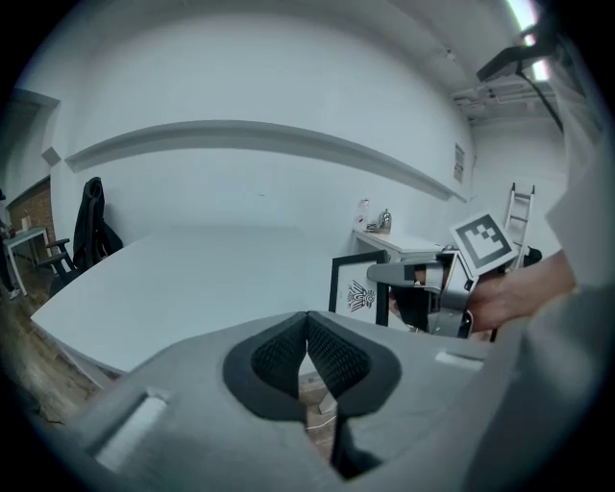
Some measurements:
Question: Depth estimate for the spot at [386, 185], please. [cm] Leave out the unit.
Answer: 133.0

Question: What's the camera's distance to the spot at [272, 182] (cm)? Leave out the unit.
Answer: 105.8

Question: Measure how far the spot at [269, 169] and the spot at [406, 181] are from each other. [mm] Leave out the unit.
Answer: 1474

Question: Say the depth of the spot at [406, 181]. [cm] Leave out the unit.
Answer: 138.0

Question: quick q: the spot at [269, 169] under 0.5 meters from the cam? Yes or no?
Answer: no

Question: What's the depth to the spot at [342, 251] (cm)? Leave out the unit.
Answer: 143.5

